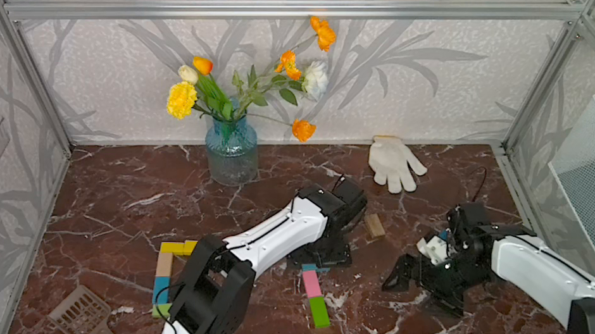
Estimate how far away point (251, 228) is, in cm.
67.4
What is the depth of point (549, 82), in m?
1.088
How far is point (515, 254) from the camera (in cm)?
61.8
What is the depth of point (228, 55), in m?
1.073
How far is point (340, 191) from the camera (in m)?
0.839
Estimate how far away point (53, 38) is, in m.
1.033
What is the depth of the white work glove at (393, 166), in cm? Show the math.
Endpoints: (372, 142), (414, 190)
Actual span ≈ 16.9 cm
Span in pixels = √((414 − 372)² + (190 − 142)²) = 64 px
Focal length ≈ 470 px
Distance from the camera = focal length × actual span ÷ span in pixels = 470 × 16.9 ÷ 64 = 124.1 cm
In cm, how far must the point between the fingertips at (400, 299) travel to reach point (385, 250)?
16.0
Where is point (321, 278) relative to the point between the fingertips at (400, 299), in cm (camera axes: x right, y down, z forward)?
-14.1, -2.1, 9.9
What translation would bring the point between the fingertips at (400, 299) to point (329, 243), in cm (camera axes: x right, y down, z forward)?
-13.9, -11.0, -1.6
